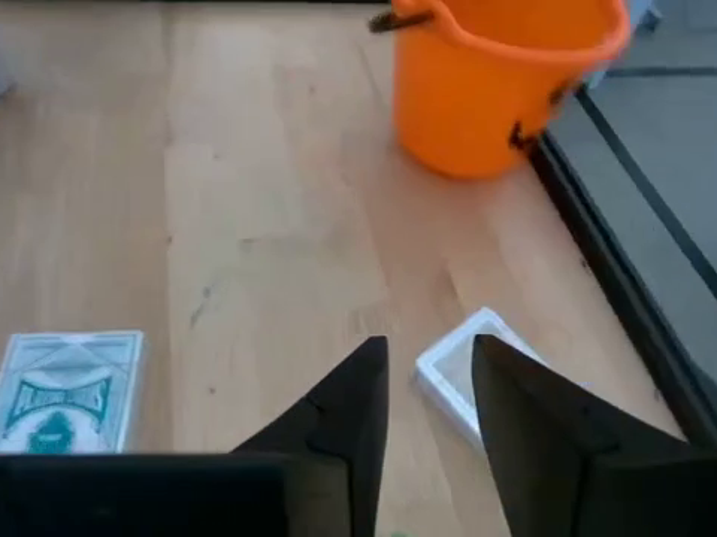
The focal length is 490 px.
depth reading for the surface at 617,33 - 0.30m
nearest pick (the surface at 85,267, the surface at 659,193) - the surface at 85,267
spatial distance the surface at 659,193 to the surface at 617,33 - 1.68m
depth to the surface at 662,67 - 2.20m
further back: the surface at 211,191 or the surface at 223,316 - the surface at 211,191
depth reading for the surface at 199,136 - 0.39m
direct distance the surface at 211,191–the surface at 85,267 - 0.10m
